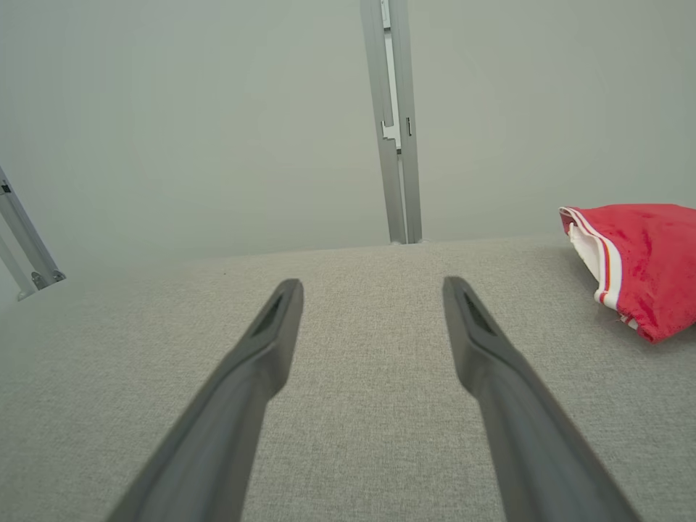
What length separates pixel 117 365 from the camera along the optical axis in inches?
13.74

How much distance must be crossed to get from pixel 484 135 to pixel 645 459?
615mm

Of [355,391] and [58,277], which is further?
[58,277]

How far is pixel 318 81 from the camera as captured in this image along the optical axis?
69.6 cm

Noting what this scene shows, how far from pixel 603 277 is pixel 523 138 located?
0.466 meters

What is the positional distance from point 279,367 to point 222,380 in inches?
0.58

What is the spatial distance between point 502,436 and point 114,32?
3.087 feet

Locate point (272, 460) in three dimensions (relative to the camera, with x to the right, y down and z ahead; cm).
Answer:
(-4.9, 13.1, 23.6)

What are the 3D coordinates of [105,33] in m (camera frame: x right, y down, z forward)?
(-0.484, -0.455, 0.708)

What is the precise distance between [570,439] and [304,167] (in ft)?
2.527

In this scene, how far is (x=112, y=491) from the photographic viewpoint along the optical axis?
239 millimetres

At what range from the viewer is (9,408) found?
1.072ft

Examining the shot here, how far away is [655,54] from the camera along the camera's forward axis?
1.872 feet

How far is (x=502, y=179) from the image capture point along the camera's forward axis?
715mm

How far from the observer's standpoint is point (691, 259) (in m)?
0.259

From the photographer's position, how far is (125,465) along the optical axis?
254 millimetres

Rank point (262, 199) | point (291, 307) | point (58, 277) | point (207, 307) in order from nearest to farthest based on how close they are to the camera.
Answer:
point (291, 307)
point (207, 307)
point (262, 199)
point (58, 277)

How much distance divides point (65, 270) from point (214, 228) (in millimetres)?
517

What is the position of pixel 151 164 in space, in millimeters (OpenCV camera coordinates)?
(-451, -224, 835)

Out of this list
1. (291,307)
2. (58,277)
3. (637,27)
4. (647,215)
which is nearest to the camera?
(291,307)

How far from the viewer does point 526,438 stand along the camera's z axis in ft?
0.203

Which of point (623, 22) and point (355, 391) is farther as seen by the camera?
point (623, 22)

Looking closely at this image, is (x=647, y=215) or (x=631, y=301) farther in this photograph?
(x=647, y=215)
